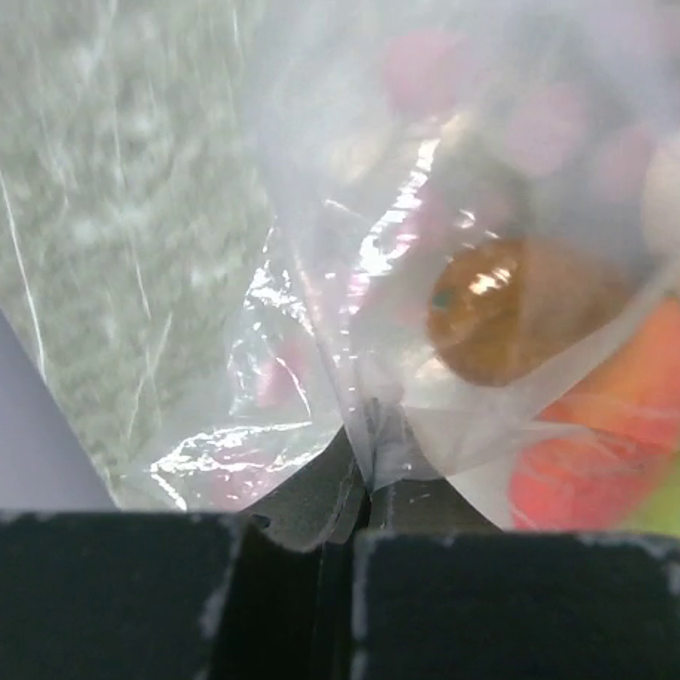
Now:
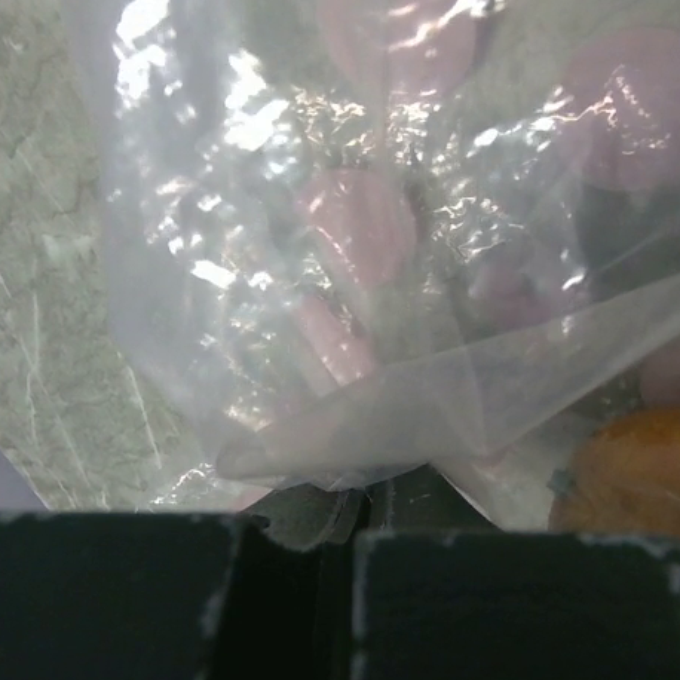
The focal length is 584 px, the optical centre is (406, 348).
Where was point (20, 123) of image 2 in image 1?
[198, 208]
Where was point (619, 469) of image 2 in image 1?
[521, 341]
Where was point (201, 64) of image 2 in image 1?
[310, 175]
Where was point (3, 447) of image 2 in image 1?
[93, 453]
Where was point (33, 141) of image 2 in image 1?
[204, 217]
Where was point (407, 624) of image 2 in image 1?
on the gripper
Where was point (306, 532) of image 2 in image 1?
on the gripper
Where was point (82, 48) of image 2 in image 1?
[250, 169]
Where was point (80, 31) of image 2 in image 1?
[251, 162]
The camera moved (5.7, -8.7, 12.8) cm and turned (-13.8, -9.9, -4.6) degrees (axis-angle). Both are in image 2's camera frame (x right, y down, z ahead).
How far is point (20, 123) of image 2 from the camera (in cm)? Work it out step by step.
Same point in image 1: (198, 208)
Lens distortion: small
Without the rotation = (198, 208) rotated by (13.8, 9.9, 4.6) degrees = (311, 44)
Parallax in x = 311 - 20 = 291 px
Pixels from centre = 311 - 406 = -95 px
Depth = (focal length * move right - pixels from centre * move ahead) / parallax = (584 * 5.7 - (-95) * 12.8) / 291 = (3328.8 - (-1216)) / 291 = 4544.8 / 291 = 15.6 cm
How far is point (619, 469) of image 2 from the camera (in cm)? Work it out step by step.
Same point in image 1: (521, 341)
Lens distortion: small
Without the rotation = (521, 341) rotated by (13.8, 9.9, 4.6) degrees = (643, 207)
Parallax in y = 207 - 469 = -262 px
Pixels from centre = 207 - 348 = -141 px
Depth = (focal length * move down - pixels from centre * move ahead) / parallax = (584 * (-8.7) - (-141) * 12.8) / (-262) = (-5080.8 - (-1804.8)) / (-262) = -3276 / (-262) = 12.5 cm
